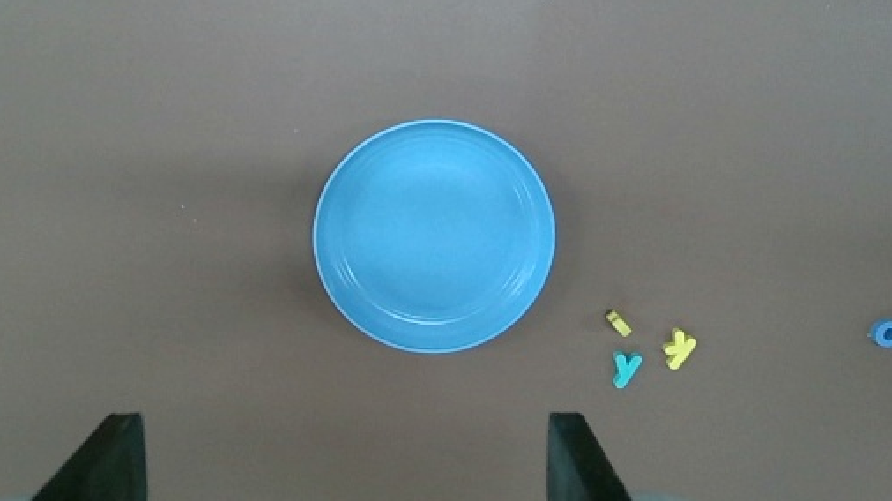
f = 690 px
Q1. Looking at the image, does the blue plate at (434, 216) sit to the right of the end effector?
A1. Yep

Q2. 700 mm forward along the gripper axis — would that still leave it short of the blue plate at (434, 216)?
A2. Nope

